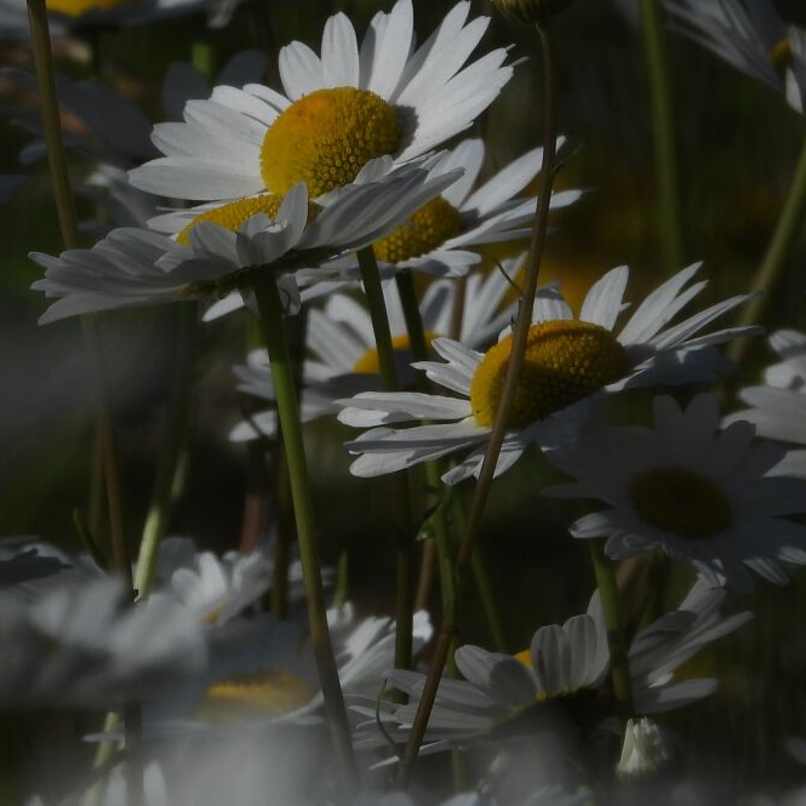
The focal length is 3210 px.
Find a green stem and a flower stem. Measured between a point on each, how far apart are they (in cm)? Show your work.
Green stem: at (66, 213), depth ≈ 37.6 cm
Flower stem: at (502, 409), depth ≈ 33.4 cm
Gap across the image ≈ 4.9 cm
Depth gap = 37.6 - 33.4 = 4.2 cm
Total distance = √(gap across the image² + depth gap²) = √(4.9² + 4.2²) = 6.5 cm
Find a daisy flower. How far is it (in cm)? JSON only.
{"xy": [546, 376], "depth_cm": 36.5}
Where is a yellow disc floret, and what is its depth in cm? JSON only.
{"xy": [547, 370], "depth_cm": 36.5}
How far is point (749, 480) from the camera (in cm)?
37.6
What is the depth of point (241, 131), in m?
0.387
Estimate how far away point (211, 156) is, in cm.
38.6
